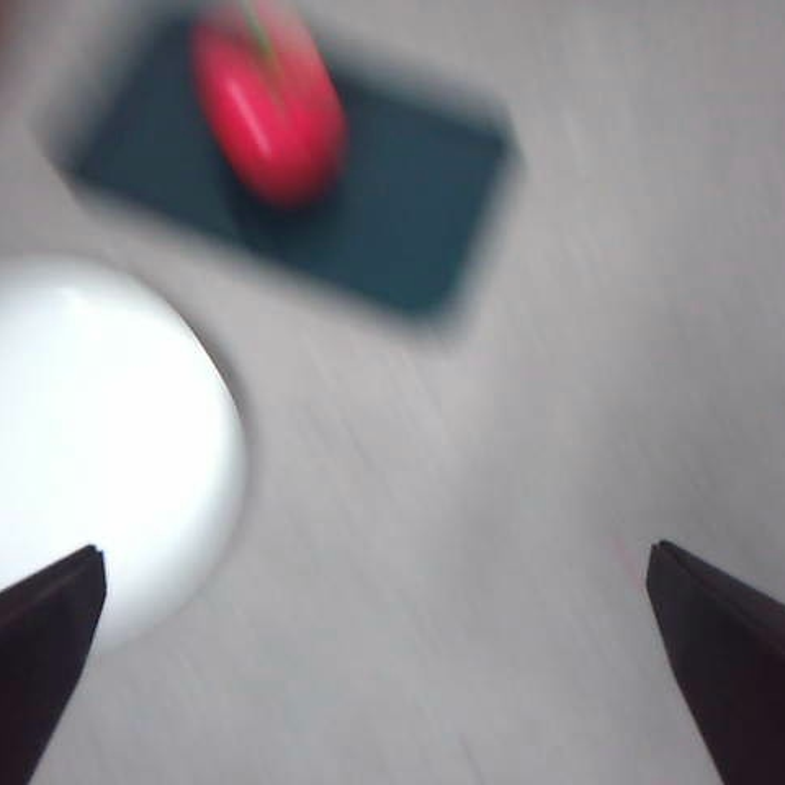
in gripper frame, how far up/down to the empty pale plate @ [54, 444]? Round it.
10 cm down
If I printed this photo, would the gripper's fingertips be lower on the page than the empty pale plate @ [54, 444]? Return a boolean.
true
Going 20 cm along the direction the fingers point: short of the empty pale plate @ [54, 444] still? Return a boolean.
true
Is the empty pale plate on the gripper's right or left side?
left
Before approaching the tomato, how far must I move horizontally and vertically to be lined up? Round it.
6 cm to the left, 7 cm up
